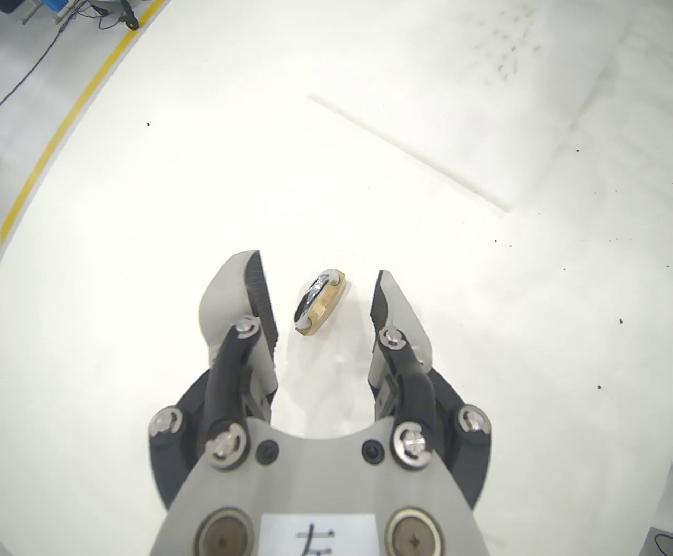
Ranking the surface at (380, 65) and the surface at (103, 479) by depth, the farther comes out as the surface at (380, 65).
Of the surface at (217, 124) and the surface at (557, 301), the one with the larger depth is the surface at (217, 124).
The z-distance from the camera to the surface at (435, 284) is 7 in.
